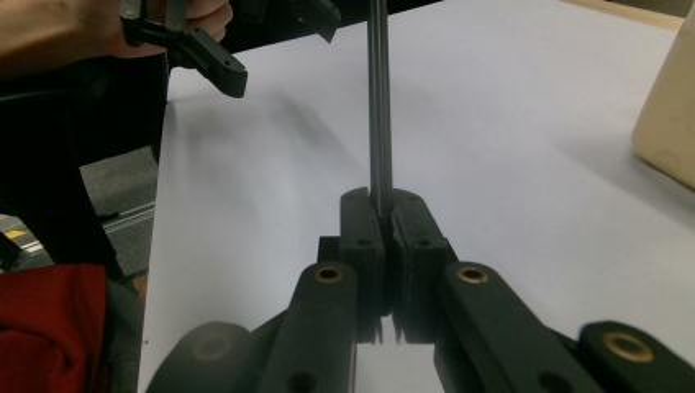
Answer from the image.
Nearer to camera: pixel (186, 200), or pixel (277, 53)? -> Pixel (186, 200).
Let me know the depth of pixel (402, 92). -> 33.8 centimetres.
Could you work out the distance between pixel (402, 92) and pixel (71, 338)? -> 32.4 centimetres.
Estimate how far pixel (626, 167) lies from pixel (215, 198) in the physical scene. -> 27.6 centimetres.
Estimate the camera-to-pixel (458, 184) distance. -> 23.5 centimetres.
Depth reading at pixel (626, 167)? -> 22.2 centimetres.
